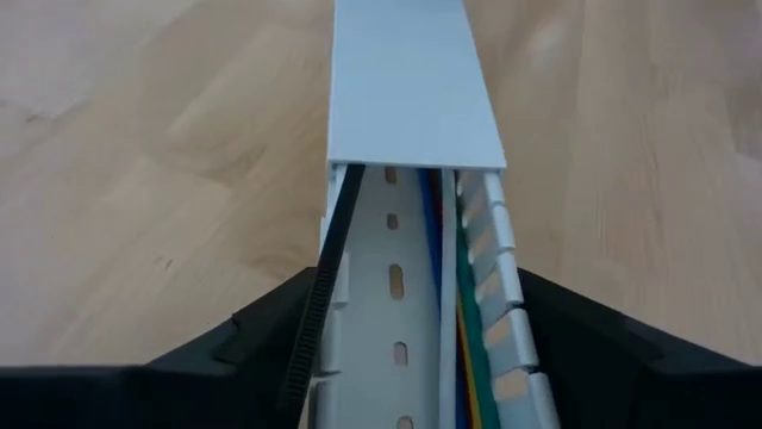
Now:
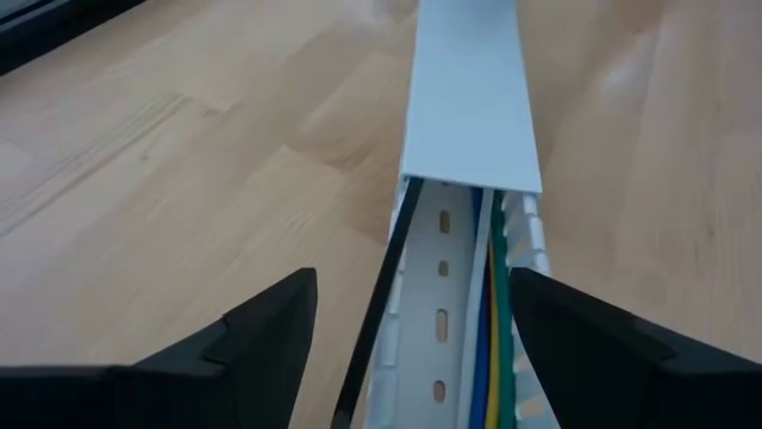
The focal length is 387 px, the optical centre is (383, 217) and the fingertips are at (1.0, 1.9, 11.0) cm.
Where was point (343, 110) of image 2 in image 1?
[224, 104]
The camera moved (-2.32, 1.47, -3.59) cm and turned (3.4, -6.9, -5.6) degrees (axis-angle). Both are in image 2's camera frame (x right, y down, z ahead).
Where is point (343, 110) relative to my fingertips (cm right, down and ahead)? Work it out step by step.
Same point in image 1: (224, 104)
Lens distortion: small
With the camera's turn undone = (224, 104) rotated by (-3.4, 6.9, 5.6) degrees = (288, 120)
Parallax in x = 288 − 343 = -55 px
Pixels from centre = 288 − 383 = -95 px
Depth = (focal length × move right − pixels from centre × move ahead) / parallax = (387 × (-2.32) − (-95) × (-3.59)) / (-55) = (-897.84 − 341.05) / (-55) = -1238.89 / (-55) = 22.5 cm
Right of the camera = (x − centre x) × depth / focal length = (343 − 383) × 22.5 / 387 = -2.3 cm
Down from the camera = (y − centre y) × depth / focal length = (110 − 217) × 22.5 / 387 = -6.2 cm
Offset = (right, down, depth) − fingertips = (-2.3, -6.2, 22.5) − (1.0, 1.9, 11.0) = (-3.3, -8.1, 11.5) cm
Would the fingertips close on that exact spot? no
